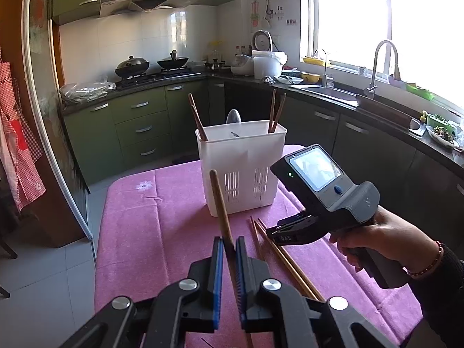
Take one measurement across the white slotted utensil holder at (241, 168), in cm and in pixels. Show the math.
True span: about 16.2 cm
Edges: (240, 123), (252, 208)
Apparent span = sqrt((252 - 240)^2 + (208 - 123)^2) = 86 px
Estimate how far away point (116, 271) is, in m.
0.301
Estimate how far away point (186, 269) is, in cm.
31.1
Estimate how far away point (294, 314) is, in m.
0.063
